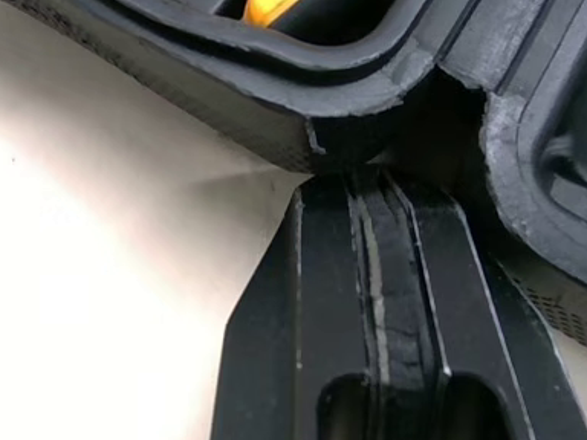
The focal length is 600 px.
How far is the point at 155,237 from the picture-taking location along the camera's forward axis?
9.9 centimetres

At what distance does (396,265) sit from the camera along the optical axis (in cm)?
6.4

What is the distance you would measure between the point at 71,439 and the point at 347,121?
63mm

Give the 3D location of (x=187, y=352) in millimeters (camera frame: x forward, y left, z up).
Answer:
(93, 16, -20)

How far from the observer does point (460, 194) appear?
7.4 cm

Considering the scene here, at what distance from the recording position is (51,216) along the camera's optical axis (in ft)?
0.334

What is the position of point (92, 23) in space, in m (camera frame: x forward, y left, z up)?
(0.079, 0.026, 0.025)

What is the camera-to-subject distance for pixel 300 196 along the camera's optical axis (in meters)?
0.077

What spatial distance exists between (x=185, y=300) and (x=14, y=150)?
4.1 centimetres

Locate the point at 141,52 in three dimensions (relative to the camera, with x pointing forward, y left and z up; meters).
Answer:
(0.077, 0.019, 0.021)

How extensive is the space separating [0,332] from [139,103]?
44 mm

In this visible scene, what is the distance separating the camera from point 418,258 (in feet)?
0.212

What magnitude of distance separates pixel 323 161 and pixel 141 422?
47mm

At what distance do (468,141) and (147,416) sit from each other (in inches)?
2.38

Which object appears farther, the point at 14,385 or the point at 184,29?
the point at 14,385

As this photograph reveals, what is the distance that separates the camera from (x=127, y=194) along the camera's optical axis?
102 millimetres

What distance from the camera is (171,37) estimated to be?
0.229 feet

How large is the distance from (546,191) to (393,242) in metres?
0.018

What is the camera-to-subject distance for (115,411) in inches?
3.60

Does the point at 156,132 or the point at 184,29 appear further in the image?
the point at 156,132
